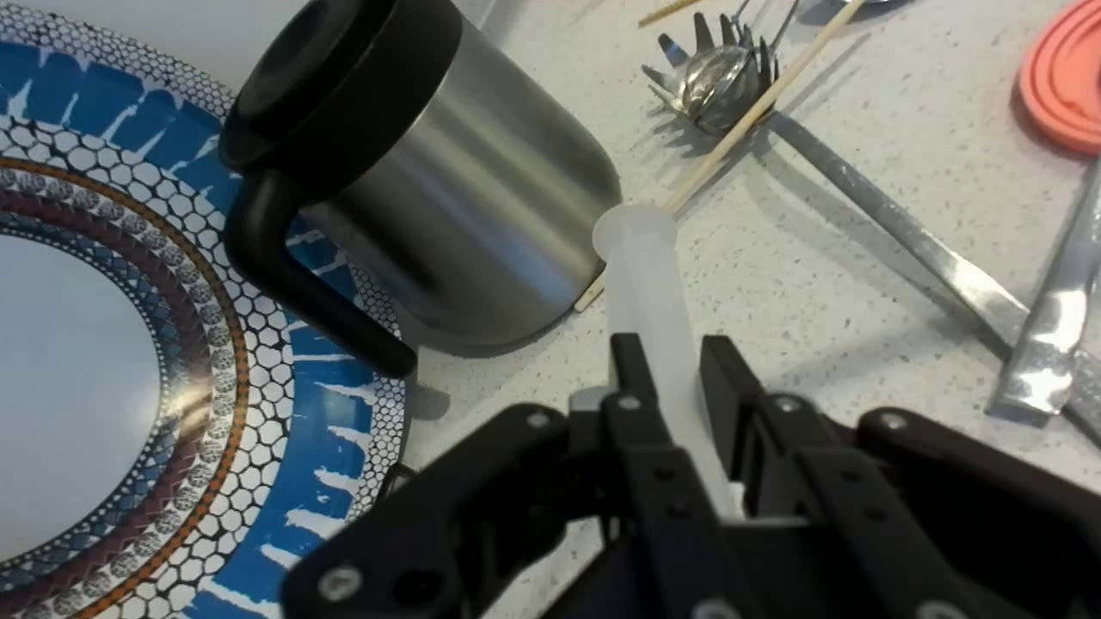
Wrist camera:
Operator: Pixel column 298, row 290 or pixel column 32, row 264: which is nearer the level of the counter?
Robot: Pixel column 298, row 290.
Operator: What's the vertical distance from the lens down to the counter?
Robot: About 10.1 inches.
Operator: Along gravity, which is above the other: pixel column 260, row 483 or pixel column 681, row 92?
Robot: Pixel column 260, row 483.
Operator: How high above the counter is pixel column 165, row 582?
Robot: About 3.1 inches.
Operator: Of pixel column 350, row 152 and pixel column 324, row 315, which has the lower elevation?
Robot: Pixel column 324, row 315.
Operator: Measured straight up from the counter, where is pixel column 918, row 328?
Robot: About 0.0 inches.
